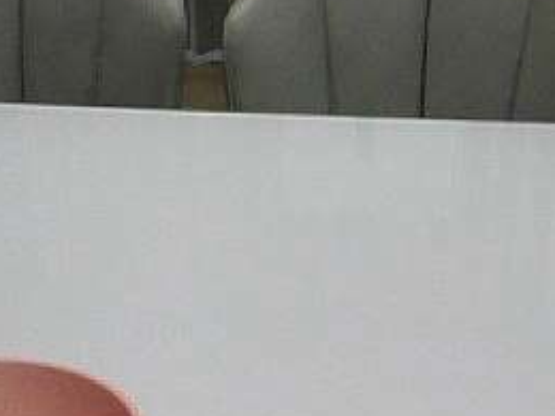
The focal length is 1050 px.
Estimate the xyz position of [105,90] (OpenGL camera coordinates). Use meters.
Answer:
(-0.212, 0.144, -1.323)

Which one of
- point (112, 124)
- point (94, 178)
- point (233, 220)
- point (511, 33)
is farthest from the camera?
point (511, 33)

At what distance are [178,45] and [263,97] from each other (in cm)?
11.8

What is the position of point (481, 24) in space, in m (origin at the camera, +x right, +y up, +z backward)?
(0.240, 0.215, -1.248)

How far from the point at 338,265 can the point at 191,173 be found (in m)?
0.19

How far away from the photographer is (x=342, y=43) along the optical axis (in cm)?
127.2

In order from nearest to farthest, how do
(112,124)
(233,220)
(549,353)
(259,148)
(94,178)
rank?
1. (549,353)
2. (233,220)
3. (94,178)
4. (259,148)
5. (112,124)

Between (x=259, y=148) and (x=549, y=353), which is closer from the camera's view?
(x=549, y=353)

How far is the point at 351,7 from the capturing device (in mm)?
1268

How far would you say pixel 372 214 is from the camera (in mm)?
695

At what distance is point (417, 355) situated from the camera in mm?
519

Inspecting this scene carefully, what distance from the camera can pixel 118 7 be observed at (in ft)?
4.22

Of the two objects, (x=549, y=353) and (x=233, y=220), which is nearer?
(x=549, y=353)

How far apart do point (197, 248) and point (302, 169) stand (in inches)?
6.31

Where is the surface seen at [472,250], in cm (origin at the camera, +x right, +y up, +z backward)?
(12.0, -2.6, -63.8)

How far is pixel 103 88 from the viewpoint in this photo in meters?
1.32

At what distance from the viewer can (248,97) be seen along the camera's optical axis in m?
1.22

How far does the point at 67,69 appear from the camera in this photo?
1.35m

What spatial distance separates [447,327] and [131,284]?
0.18 m

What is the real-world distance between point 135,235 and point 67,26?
0.74m

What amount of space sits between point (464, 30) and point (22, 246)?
753mm

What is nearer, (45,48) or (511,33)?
(511,33)

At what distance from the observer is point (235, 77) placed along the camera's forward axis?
4.000ft
